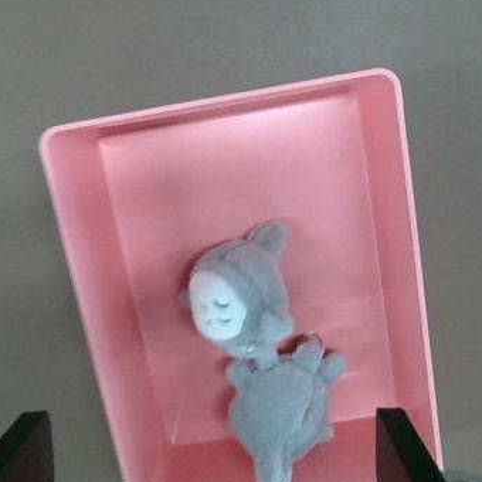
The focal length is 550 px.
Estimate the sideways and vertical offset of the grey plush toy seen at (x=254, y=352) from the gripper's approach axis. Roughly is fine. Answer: Right by 2 centimetres, down by 8 centimetres
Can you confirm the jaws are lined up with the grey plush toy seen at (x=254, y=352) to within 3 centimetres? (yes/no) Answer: No
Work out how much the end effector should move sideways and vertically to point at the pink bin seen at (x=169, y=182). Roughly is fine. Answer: Left by 5 centimetres, up by 6 centimetres
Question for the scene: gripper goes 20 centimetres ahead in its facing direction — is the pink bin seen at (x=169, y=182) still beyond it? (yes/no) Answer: Yes
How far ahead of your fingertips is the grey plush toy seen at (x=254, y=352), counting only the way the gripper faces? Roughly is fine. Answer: Approximately 27 centimetres
